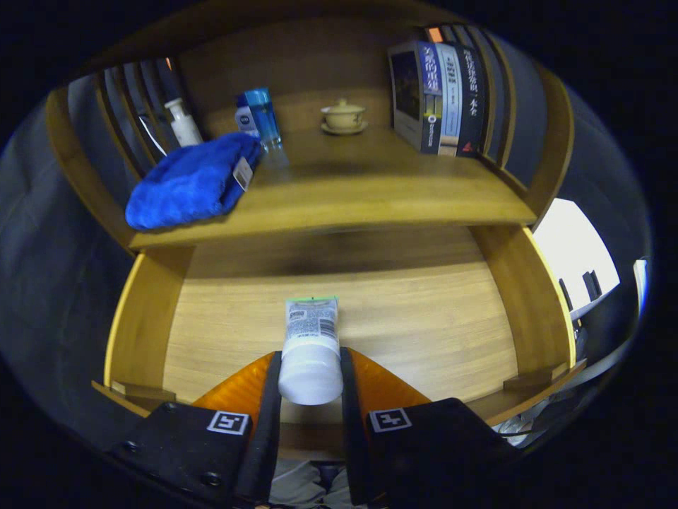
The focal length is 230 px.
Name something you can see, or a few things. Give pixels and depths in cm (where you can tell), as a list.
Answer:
- bench (362, 191): 25.5 cm
- white tube (311, 350): 12.7 cm
- wooden back panel (292, 56)
- open drawer (348, 318): 27.3 cm
- blue towel (193, 184): 20.8 cm

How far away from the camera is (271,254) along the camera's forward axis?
34.9 centimetres

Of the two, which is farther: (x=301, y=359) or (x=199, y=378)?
(x=199, y=378)

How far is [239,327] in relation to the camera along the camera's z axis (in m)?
0.270

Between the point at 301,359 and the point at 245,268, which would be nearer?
the point at 301,359

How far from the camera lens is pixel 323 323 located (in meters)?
0.155

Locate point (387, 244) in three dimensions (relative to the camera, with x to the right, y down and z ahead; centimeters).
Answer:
(7.3, -1.7, 34.3)

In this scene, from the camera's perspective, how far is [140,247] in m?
0.230

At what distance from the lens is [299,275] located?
12.55 inches

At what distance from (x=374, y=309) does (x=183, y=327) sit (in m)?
0.276

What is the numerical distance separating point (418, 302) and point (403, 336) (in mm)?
54

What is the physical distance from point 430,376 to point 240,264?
1.067ft

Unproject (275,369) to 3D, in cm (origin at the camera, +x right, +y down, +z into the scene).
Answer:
(-3.6, 7.8, 11.8)

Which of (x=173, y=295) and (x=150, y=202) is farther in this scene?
(x=173, y=295)

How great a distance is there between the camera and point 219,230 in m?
0.231

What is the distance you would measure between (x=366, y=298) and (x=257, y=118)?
38.3 cm

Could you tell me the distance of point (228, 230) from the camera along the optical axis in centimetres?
22.9

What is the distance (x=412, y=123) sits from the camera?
32.0 cm
